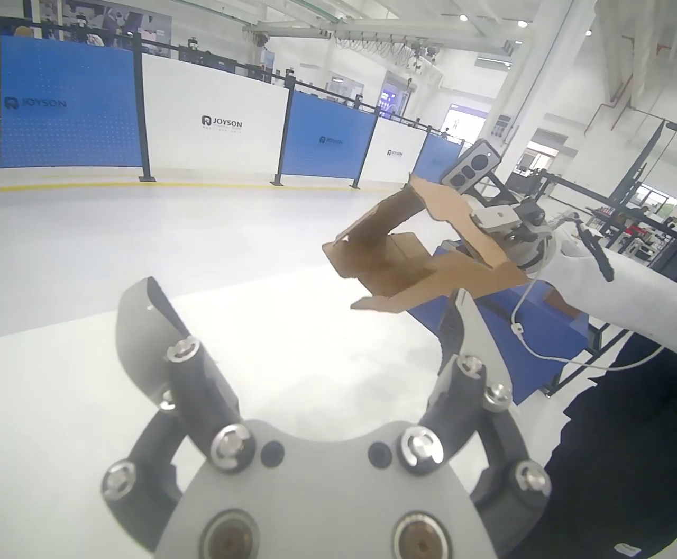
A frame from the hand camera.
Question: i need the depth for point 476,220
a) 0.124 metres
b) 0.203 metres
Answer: b)

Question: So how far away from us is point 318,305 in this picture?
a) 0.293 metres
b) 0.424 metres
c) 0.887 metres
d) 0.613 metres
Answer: d)

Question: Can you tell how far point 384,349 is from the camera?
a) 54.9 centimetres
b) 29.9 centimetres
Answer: a)

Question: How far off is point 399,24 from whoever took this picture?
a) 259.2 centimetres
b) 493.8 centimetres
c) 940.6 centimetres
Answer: b)

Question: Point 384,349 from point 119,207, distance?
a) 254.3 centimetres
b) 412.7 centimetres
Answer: a)

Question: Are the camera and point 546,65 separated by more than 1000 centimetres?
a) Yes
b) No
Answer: b)

